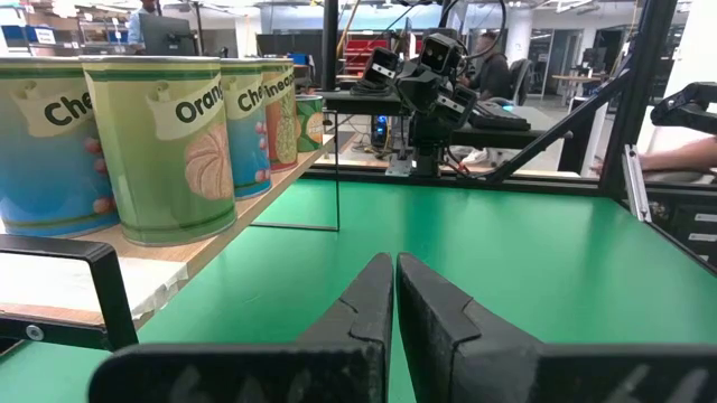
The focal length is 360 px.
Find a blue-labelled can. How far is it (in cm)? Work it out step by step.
Position in the image: (242, 88)
Edge pixels: (240, 59), (252, 196)
Size in the image = √((252 - 240)² + (196 - 59)²) = 138 px
True size ≈ 9.8 cm
Distance = focal length · true size / size in the image = 360 · 9.8 / 138 = 25.6 cm
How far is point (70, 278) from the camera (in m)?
0.17
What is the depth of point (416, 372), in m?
0.08
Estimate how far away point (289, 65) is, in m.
0.32
